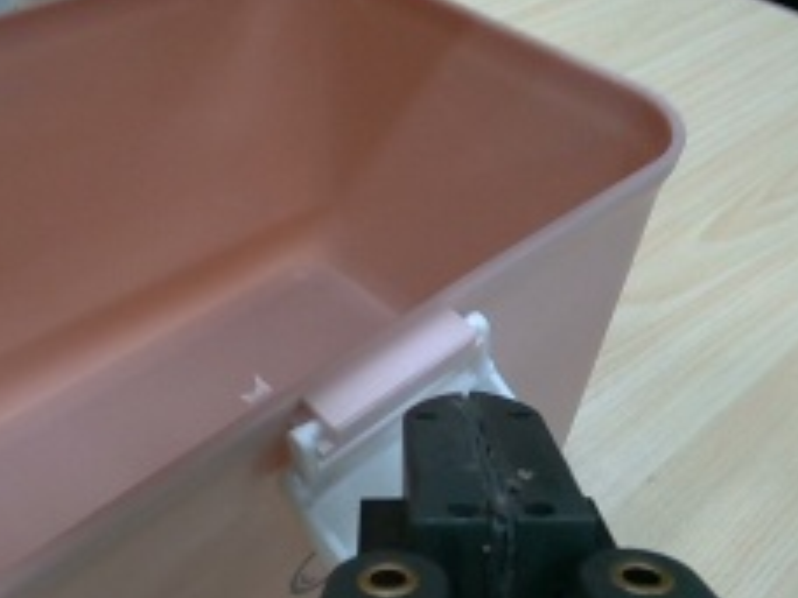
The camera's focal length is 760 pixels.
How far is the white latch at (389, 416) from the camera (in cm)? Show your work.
Actual size ≈ 4.2 cm
Edge pixels: (299, 507), (484, 321)
Size in pixels = √((484 - 299)² + (507 - 321)²) = 262 px
Distance = focal length · actual size / size in pixels = 760 · 4.2 / 262 = 12.2 cm
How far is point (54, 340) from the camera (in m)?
0.264
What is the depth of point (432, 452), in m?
0.091
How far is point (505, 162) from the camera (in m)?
0.224
